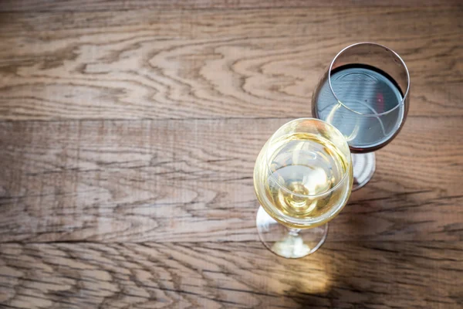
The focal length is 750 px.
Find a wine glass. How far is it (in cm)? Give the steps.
Position in the image: (364, 101)
Edges: (361, 186), (366, 42)
Span in the image = √((366 - 361)² + (186 - 42)²) = 144 px
Actual span ≈ 12.1 cm
Distance = focal length × actual span / span in the image = 750 × 12.1 / 144 = 63.0 cm
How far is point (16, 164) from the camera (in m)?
0.724
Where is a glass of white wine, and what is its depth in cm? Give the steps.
Position in the image: (300, 186)
Edges: (283, 256), (317, 120)
Span in the image = √((317 - 283)² + (256 - 120)²) = 140 px
Actual span ≈ 11.6 cm
Distance = focal length × actual span / span in the image = 750 × 11.6 / 140 = 62.1 cm
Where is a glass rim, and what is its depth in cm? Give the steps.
Position in the image: (314, 195)
Edges: (267, 145), (349, 172)
Span in the image = √((349 - 267)² + (172 - 145)²) = 86 px
Actual span ≈ 6.6 cm
Distance = focal length × actual span / span in the image = 750 × 6.6 / 86 = 57.6 cm
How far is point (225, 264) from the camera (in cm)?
69.0
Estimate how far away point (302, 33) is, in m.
0.739
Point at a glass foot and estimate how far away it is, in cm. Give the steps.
Position in the image: (288, 237)
Edges: (257, 229), (321, 245)
Span in the image = √((321 - 257)² + (245 - 229)²) = 66 px
Actual span ≈ 6.1 cm
Distance = focal length × actual span / span in the image = 750 × 6.1 / 66 = 69.3 cm
